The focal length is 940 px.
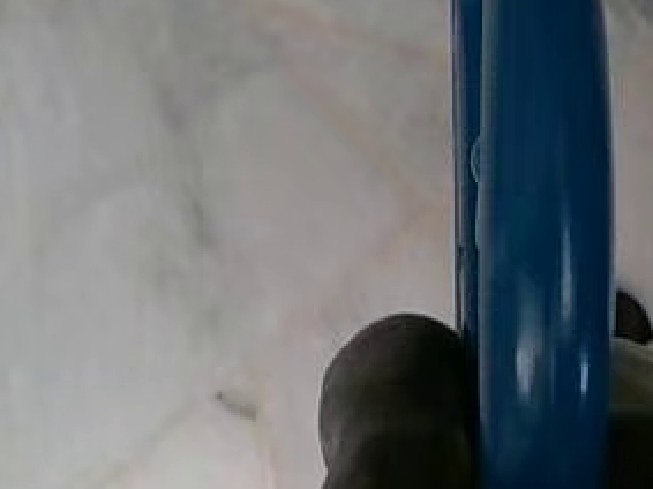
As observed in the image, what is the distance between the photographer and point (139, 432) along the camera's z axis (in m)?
0.684

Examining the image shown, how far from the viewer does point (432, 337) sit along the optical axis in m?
0.084

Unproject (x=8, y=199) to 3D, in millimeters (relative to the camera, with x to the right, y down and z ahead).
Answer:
(-227, -30, 709)

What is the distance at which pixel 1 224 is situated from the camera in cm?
71.0

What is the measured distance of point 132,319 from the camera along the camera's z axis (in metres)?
0.686

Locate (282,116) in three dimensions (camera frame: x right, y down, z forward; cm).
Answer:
(-2.9, -8.7, 66.3)

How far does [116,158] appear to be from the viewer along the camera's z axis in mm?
690

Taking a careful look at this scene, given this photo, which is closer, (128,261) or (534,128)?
(534,128)

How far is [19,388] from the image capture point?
0.704m

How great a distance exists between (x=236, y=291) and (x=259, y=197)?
68mm

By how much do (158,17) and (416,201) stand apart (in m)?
0.223

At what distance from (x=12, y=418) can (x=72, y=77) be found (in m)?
0.250

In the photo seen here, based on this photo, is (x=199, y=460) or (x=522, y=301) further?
(x=199, y=460)

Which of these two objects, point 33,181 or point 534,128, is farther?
point 33,181

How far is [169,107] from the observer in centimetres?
68.2

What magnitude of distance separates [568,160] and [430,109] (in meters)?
0.586

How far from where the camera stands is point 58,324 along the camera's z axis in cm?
69.9

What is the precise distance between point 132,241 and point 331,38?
0.653ft

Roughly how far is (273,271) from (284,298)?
0.021m

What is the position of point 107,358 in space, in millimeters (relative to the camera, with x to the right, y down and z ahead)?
(-156, 83, 690)

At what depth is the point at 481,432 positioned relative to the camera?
6.3 cm
